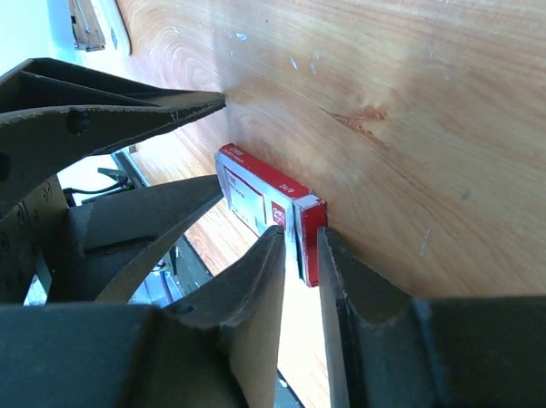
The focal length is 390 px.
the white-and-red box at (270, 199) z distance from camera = 0.158 metres.
